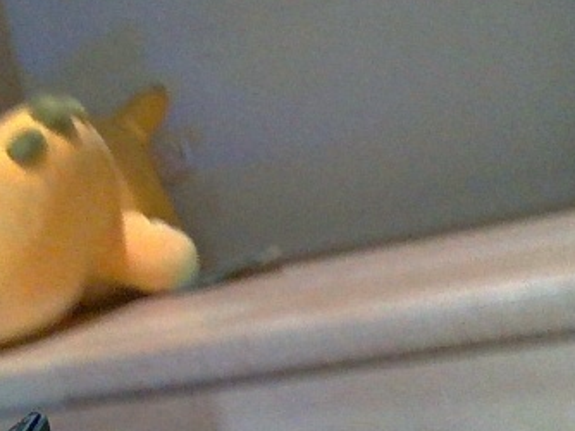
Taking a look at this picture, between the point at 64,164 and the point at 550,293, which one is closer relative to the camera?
the point at 550,293

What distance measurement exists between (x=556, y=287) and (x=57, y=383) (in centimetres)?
18.9

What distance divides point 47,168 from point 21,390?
0.345 ft

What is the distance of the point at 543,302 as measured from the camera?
0.722 ft

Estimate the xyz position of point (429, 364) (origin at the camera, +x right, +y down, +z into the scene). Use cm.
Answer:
(4.9, 5.1, 23.2)

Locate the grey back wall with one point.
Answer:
(445,21)

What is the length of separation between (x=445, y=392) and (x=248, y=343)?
0.234ft

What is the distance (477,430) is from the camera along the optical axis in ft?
0.76

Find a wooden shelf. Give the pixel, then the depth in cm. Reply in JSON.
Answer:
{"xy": [445, 306], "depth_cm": 22.8}

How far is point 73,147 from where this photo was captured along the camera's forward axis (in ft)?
1.08

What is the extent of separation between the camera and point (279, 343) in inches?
9.60

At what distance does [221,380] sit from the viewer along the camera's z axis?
25.0 cm

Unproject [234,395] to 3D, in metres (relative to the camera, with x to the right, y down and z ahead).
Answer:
(-0.020, 0.067, 0.250)

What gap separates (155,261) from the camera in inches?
15.00

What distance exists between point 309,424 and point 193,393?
0.04 m

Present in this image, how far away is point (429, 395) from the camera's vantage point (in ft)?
0.77

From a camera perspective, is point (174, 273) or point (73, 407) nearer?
point (73, 407)

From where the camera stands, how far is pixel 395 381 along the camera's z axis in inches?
9.29
